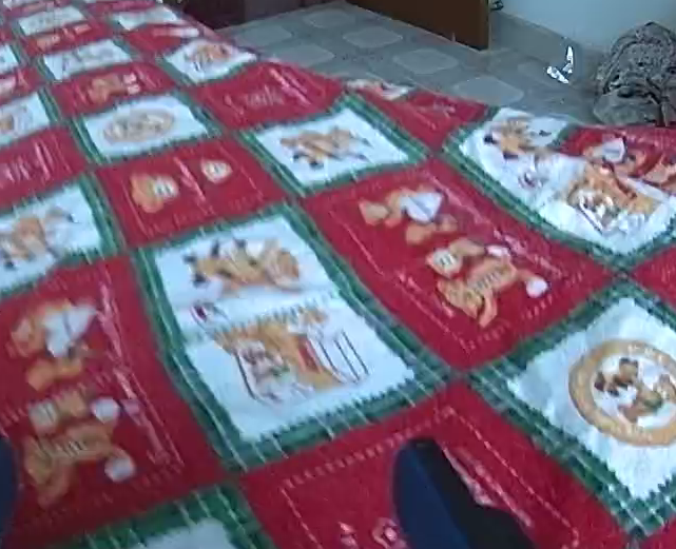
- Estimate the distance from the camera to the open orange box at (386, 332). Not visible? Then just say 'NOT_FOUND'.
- NOT_FOUND
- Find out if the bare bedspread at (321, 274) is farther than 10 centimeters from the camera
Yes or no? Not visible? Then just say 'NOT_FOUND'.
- Yes
